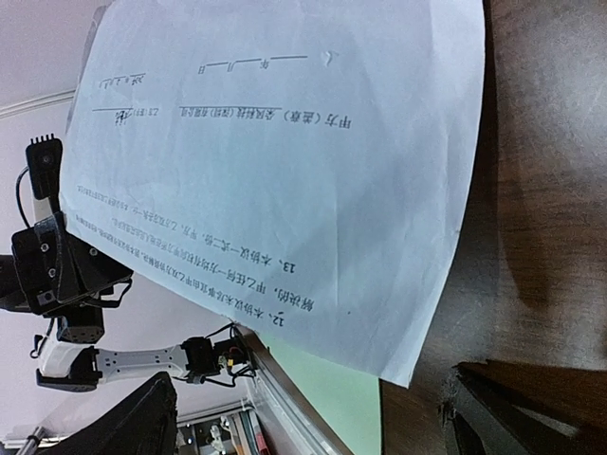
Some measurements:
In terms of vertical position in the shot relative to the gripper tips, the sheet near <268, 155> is further up.
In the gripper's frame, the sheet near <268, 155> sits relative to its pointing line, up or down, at 6.7 cm up.
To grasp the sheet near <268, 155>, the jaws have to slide left.
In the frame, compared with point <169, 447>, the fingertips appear higher.
